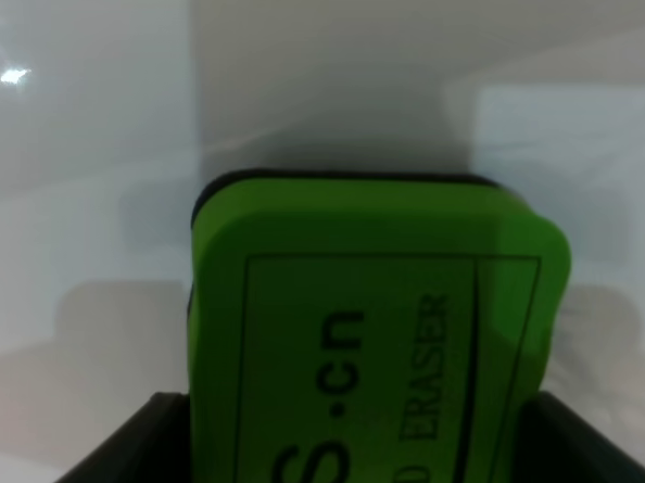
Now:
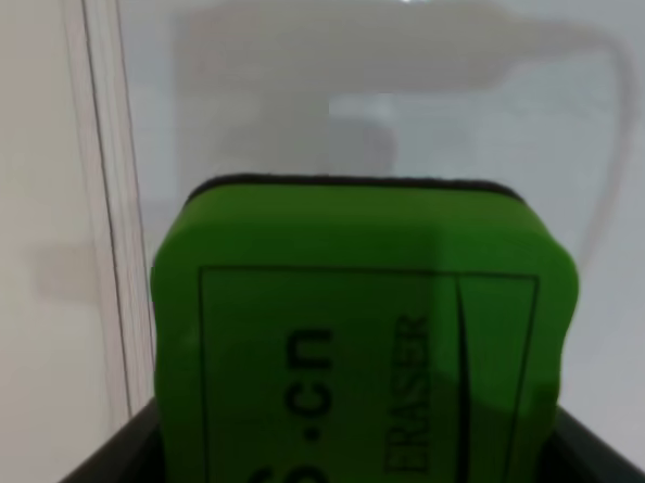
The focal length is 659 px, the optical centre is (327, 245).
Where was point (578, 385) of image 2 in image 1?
out of view
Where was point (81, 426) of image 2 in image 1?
out of view
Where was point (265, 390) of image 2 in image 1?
moved
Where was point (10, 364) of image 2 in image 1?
out of view
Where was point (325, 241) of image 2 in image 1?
moved
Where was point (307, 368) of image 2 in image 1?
moved
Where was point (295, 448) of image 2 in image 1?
moved
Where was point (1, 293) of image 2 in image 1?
out of view
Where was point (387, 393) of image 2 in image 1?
moved
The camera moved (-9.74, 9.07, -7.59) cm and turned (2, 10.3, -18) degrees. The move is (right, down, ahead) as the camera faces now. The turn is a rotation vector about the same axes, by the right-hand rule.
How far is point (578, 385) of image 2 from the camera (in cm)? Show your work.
In image 1: out of view, so can't triangulate
Estimated depth ≈ 25.9 cm
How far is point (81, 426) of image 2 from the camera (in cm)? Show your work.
In image 1: out of view, so can't triangulate
Estimated depth ≈ 27.1 cm
